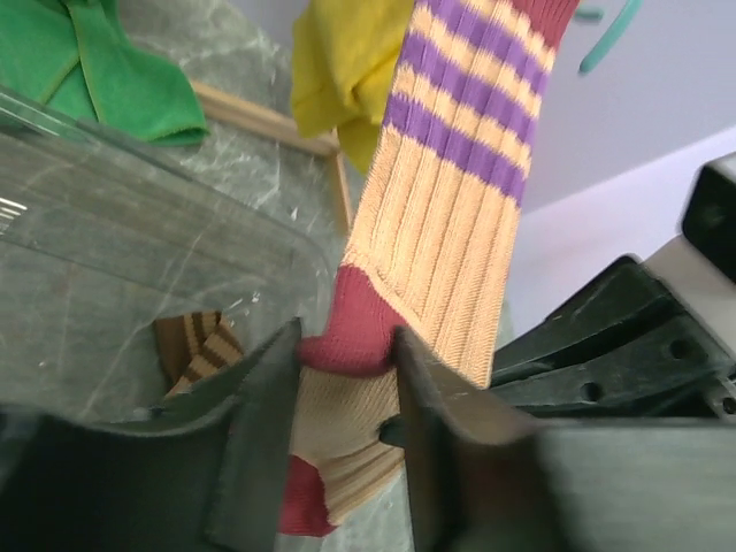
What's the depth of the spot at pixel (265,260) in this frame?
Approx. 53.3 centimeters
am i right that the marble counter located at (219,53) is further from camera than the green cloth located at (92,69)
Yes
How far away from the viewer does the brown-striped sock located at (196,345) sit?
Approx. 42.1 centimeters
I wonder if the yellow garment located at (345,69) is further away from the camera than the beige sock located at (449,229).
Yes
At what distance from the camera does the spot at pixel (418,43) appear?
Approx. 14.7 centimeters
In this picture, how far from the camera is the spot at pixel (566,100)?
Approx. 79.6 centimeters
